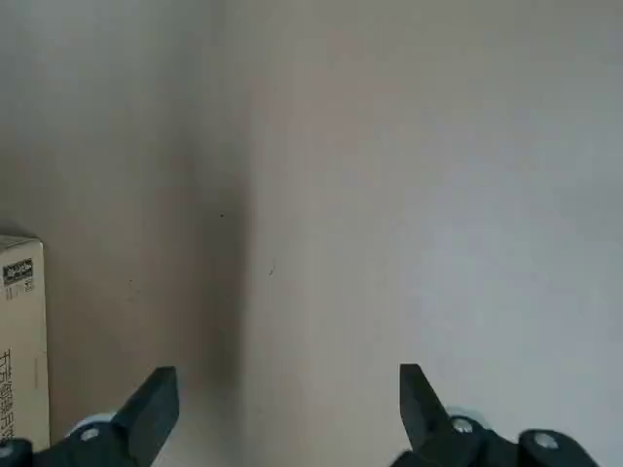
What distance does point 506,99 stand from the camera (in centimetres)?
48.0

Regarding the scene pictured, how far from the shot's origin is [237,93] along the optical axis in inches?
18.52

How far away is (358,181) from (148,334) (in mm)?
362

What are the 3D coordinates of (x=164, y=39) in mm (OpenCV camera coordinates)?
(-180, -239, 456)

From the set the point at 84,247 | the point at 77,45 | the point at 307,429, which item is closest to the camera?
the point at 77,45

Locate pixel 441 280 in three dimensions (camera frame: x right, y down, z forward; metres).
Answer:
(0.180, 0.064, 0.525)

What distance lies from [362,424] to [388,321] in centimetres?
17.0

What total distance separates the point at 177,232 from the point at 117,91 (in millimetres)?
189

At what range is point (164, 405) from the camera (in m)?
0.127

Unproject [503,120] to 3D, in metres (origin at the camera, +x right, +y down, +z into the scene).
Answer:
(0.247, -0.149, 0.485)

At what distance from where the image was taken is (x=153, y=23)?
1.484 feet

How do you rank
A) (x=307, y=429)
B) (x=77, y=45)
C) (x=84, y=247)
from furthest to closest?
(x=307, y=429), (x=84, y=247), (x=77, y=45)

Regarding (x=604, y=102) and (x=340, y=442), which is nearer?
(x=604, y=102)

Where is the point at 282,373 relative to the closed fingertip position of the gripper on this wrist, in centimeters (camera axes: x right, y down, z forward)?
(-3.5, 14.6, 39.1)

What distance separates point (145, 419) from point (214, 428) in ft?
1.691

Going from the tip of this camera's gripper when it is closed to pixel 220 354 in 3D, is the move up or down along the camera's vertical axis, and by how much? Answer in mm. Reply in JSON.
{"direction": "down", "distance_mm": 117}

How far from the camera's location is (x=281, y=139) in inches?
19.00

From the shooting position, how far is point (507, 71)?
18.64 inches

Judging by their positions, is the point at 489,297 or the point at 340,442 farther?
the point at 340,442

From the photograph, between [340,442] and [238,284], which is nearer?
[238,284]

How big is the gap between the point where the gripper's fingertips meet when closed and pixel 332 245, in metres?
0.360

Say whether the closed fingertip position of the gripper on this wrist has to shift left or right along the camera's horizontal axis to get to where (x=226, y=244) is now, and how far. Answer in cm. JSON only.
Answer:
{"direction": "left", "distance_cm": 10.8}

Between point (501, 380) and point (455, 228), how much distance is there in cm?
24.9

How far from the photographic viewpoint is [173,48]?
0.458 meters

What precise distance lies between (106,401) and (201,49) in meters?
0.509

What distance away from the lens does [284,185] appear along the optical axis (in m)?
0.494

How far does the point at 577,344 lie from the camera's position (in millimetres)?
550
